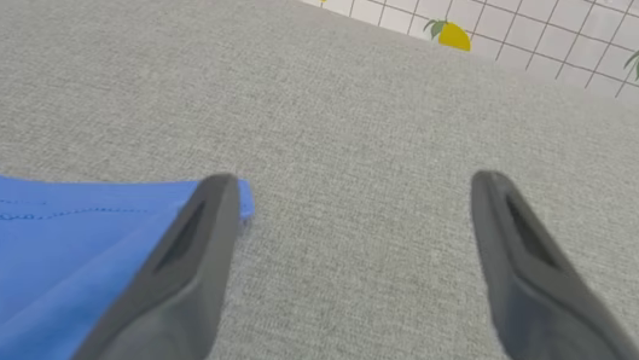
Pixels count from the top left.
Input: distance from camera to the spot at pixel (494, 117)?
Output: 338 mm
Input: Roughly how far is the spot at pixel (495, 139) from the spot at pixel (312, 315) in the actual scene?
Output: 163 mm
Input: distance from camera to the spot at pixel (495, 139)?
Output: 319 mm
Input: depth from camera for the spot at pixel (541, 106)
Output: 368 mm
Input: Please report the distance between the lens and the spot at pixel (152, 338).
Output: 77 mm
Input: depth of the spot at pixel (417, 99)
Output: 339 mm
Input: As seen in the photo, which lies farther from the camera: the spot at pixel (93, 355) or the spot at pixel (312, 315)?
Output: The spot at pixel (312, 315)
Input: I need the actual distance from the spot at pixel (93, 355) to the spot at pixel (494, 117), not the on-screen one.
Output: 301 mm
